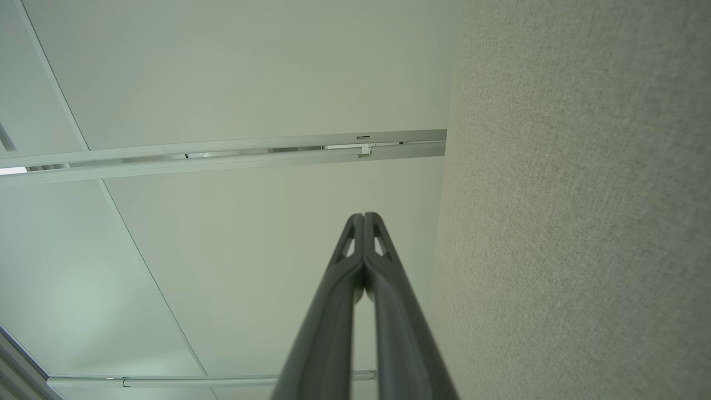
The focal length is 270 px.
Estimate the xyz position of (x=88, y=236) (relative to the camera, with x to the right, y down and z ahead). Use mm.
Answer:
(-591, 85, 583)

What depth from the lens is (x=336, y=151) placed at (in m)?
0.509

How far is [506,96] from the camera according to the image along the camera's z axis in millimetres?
175

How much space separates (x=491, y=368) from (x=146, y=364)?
0.960 meters

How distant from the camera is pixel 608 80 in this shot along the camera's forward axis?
109 mm

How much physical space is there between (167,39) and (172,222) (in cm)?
35.0

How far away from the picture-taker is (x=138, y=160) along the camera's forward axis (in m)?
0.518

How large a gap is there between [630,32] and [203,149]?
56.7cm

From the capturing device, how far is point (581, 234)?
129mm

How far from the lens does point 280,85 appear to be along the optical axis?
18.59 inches

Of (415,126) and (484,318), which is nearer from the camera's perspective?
(484,318)

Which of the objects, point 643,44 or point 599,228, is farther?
point 599,228

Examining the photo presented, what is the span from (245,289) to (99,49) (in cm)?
54.3

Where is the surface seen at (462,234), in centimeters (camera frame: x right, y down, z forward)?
(9.8, 3.3, 25.0)

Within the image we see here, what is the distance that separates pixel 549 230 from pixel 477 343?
140 millimetres

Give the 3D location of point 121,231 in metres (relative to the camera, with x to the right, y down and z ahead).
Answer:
(-0.508, 0.073, 0.580)

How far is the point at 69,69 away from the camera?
0.449 m

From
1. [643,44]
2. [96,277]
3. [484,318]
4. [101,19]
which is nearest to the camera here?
[643,44]

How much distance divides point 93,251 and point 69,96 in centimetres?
34.2

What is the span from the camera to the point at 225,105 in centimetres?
48.3

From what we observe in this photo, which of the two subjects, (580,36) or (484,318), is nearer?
(580,36)

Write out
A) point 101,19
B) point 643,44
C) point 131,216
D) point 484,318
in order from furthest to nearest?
point 131,216
point 101,19
point 484,318
point 643,44

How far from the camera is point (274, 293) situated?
0.658m
